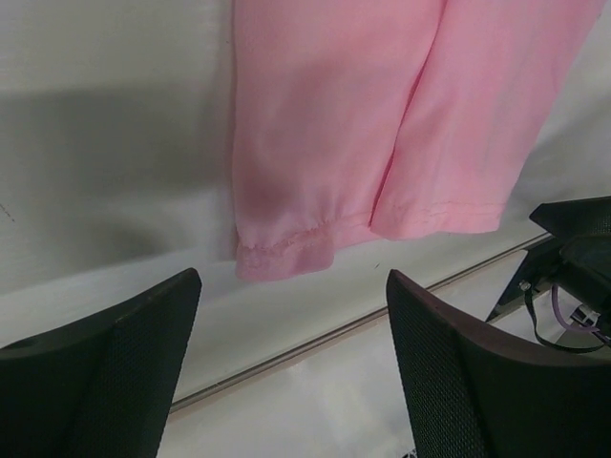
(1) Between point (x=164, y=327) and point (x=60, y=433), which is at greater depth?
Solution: Point (x=164, y=327)
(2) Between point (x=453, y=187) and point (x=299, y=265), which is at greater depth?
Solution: Point (x=453, y=187)
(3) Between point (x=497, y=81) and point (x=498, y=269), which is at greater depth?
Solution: Point (x=498, y=269)
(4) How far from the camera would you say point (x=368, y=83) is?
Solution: 15.6 cm
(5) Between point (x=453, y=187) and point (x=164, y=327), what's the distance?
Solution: 16.4 cm
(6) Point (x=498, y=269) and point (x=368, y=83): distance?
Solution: 25.8 cm
